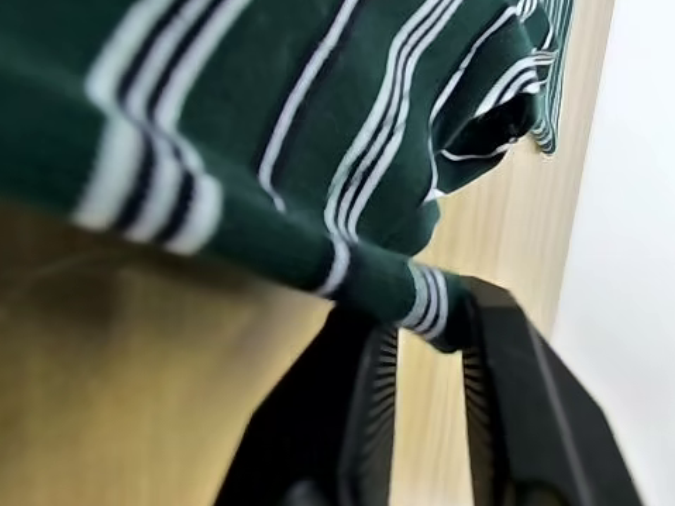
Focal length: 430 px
Operator: Estimate the camera's range to point column 161, row 471.
Robot: Approx. 9.8 centimetres
Operator: Give the depth of point column 131, row 320 relative to the camera.
Robot: Approx. 8.7 centimetres
Operator: Check if point column 79, row 348 is closer to camera than point column 261, row 327.
Robot: Yep
